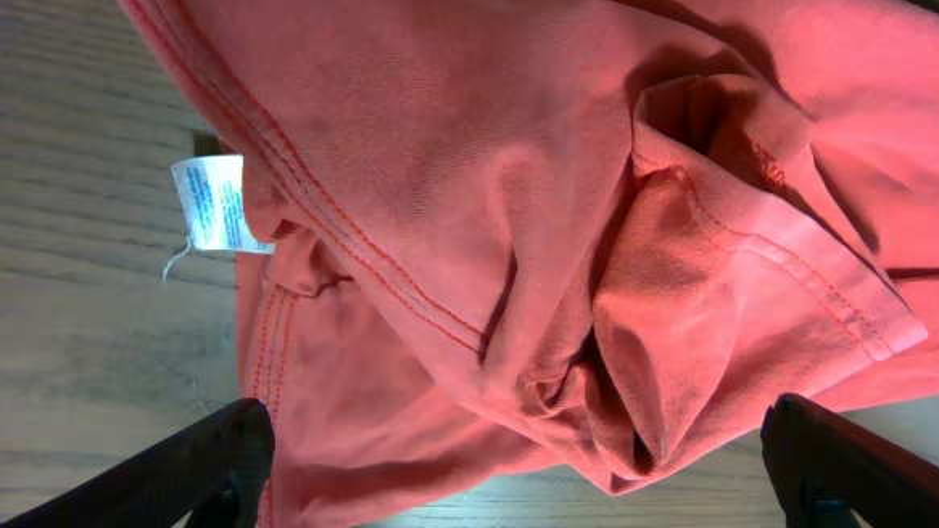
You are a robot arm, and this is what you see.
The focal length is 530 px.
Operator: Moving the red cloth @ 635,179 horizontally to reach the white label @ 210,176: right or left? Return JSON.
Robot: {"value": "left"}
Operator: Moving the gripper 15 centimetres ahead, are its fingertips left short of the white label @ 210,176? Return JSON.
Robot: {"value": false}
Operator: If the gripper has to avoid the white label @ 210,176, which way should it move vertically in the image, up or down? Return JSON.
Robot: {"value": "down"}
